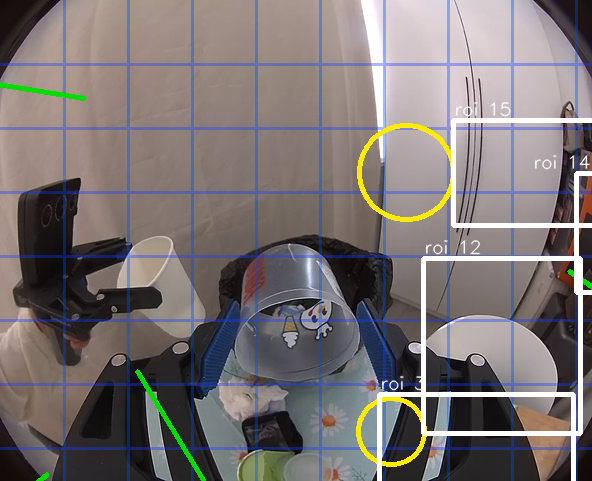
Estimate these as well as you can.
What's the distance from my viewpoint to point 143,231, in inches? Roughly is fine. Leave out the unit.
18
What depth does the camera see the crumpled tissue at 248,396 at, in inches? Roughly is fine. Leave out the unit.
11
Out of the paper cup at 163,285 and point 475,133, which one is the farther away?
point 475,133
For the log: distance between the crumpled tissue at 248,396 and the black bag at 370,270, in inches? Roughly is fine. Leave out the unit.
10
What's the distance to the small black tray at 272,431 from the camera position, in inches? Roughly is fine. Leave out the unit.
9
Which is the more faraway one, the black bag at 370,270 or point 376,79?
point 376,79
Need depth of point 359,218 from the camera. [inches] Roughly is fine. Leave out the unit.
44
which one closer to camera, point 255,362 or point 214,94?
point 255,362
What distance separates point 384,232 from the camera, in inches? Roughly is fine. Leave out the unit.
52
